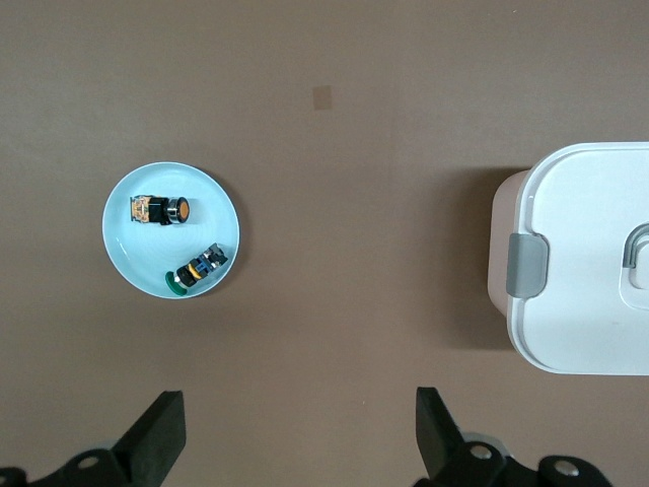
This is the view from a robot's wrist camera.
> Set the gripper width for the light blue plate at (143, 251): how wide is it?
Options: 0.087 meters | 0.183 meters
0.183 meters
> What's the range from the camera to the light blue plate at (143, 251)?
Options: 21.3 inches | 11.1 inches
21.3 inches
